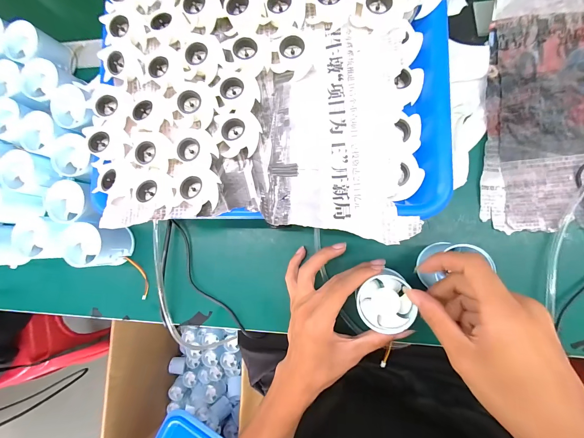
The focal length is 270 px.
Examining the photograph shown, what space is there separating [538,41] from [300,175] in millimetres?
301

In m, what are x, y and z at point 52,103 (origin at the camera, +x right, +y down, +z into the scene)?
(-0.293, -0.141, 0.328)

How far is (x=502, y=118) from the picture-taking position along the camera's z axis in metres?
0.289

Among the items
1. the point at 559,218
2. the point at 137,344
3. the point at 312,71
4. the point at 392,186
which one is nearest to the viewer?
the point at 392,186

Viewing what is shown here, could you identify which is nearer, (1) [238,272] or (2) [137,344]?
(1) [238,272]

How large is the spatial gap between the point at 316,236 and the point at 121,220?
19.5cm

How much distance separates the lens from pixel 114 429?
0.684m

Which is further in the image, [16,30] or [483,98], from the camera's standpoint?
[16,30]

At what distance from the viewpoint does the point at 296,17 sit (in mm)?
247

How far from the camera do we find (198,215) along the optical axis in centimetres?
24.1

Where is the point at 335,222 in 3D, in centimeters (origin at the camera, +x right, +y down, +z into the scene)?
(3.6, 0.3, 22.3)

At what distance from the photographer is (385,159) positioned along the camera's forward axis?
225 millimetres

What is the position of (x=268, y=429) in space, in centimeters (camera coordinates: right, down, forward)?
(-2.4, 21.4, 27.1)

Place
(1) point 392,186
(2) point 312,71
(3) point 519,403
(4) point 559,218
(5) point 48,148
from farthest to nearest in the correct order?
(5) point 48,148 > (4) point 559,218 > (2) point 312,71 > (1) point 392,186 > (3) point 519,403

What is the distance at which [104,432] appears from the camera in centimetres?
65.4

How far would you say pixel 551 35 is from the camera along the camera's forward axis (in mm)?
286

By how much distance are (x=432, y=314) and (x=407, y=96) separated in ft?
0.594

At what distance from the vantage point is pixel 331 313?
0.242 meters

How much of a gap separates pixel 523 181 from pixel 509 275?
0.102m

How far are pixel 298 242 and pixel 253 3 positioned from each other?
24.2 centimetres

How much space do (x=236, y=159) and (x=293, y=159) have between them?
0.055m

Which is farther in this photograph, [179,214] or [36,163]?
[36,163]

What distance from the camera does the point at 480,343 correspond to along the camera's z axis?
6.87 inches
